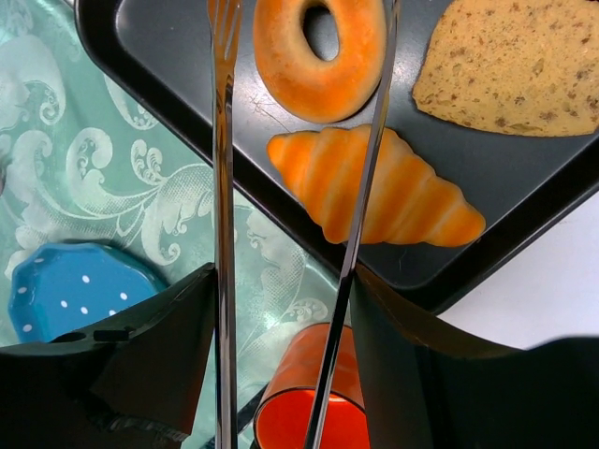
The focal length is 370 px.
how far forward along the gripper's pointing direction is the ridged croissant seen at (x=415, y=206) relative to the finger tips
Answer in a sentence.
The forward offset of the ridged croissant seen at (x=415, y=206) from the gripper's fingertips along the gripper's pointing direction is 7.3 centimeters.
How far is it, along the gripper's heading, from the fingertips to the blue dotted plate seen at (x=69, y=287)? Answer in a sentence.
The along-axis distance from the fingertips to the blue dotted plate seen at (x=69, y=287) works out to 9.4 centimeters.
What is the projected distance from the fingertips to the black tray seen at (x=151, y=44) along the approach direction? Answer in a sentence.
Along where the gripper points, the separation between its tips and the black tray seen at (x=151, y=44) is 19.1 centimeters.
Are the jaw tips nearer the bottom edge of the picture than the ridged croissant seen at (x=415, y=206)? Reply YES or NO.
YES.
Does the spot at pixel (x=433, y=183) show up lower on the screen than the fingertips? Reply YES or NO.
NO.
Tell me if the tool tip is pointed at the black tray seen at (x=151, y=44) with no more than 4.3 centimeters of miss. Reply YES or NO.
NO
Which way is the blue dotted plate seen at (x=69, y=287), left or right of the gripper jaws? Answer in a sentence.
From the hand's current position, the blue dotted plate seen at (x=69, y=287) is to the left.
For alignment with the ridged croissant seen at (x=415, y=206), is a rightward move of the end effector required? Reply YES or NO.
YES
